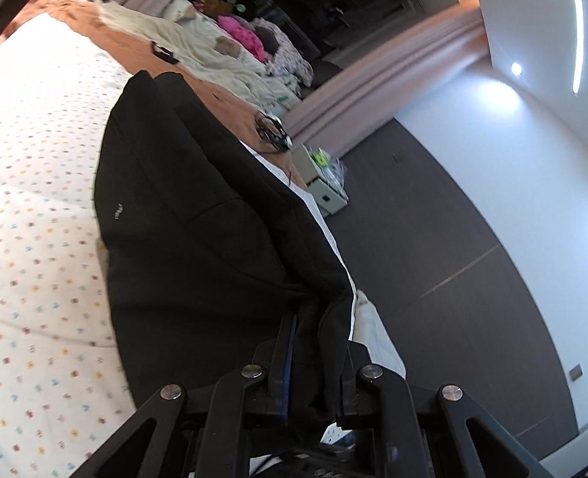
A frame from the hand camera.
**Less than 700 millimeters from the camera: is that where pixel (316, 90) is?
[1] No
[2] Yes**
[1] No

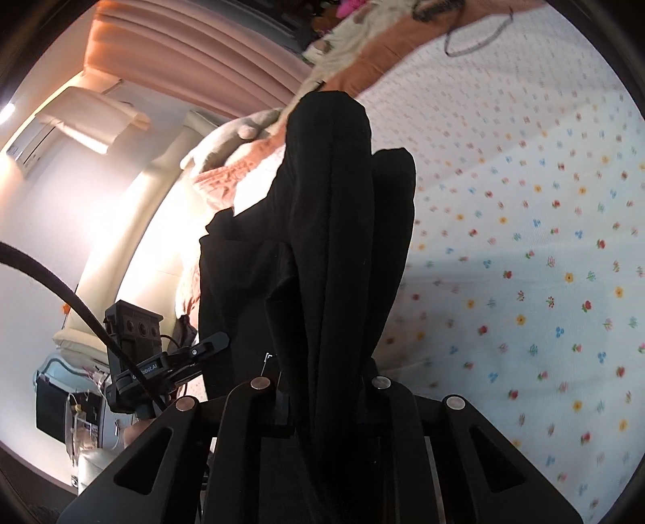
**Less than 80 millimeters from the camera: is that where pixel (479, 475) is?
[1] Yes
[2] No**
[1] Yes

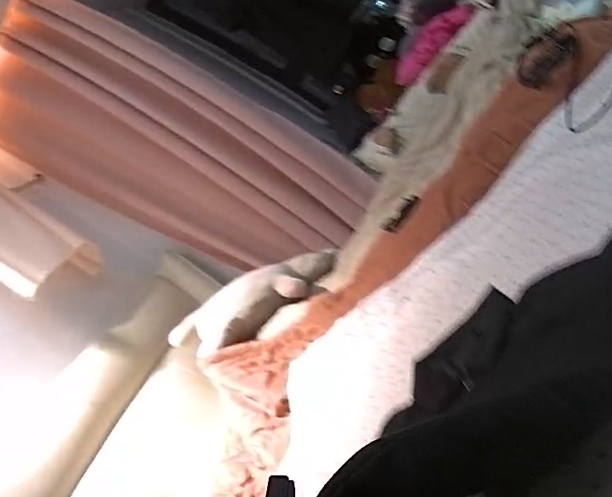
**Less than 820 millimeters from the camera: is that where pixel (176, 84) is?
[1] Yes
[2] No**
[2] No

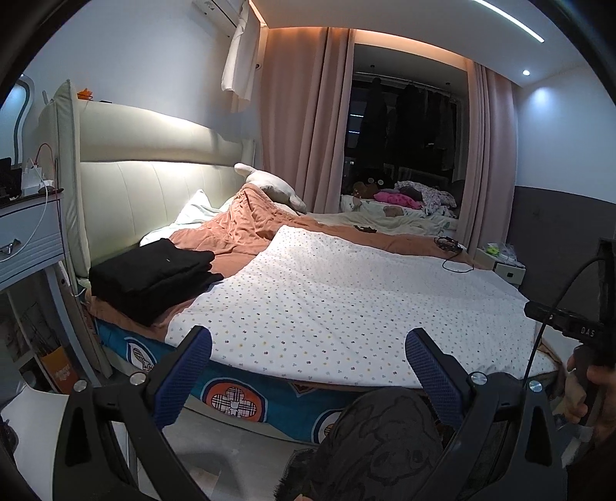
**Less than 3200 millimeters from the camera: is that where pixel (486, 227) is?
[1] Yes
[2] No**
[1] Yes

